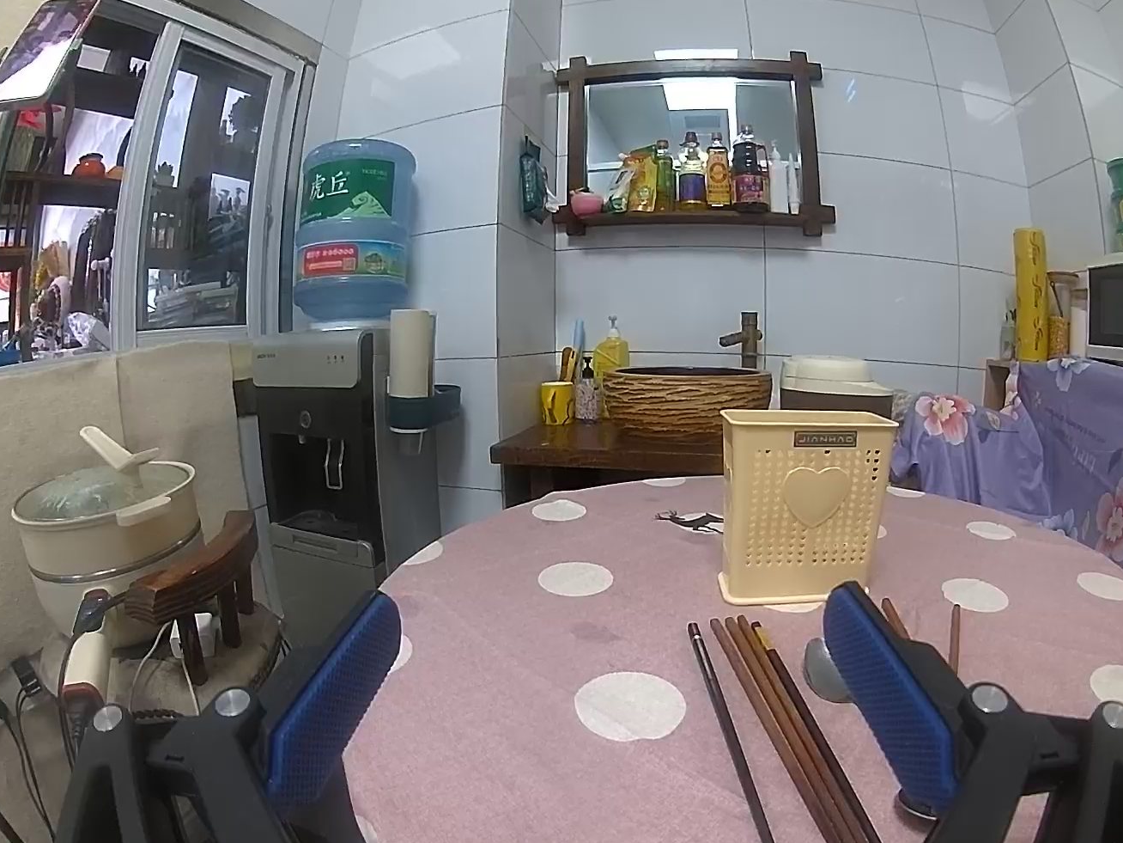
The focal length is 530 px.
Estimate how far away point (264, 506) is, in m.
1.00
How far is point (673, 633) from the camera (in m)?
0.38
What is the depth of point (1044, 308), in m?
1.00
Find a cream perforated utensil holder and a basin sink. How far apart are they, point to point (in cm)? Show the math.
Cream perforated utensil holder: at (808, 507), depth: about 39.9 cm
Basin sink: at (688, 395), depth: about 103.1 cm
Offset across the image: about 14.1 cm
Depth offset = 103.1 - 39.9 = 63.2 cm
Distance = sqrt(offset across the image^2 + depth offset^2) = sqrt(14.1^2 + 63.2^2) = 64.8 cm
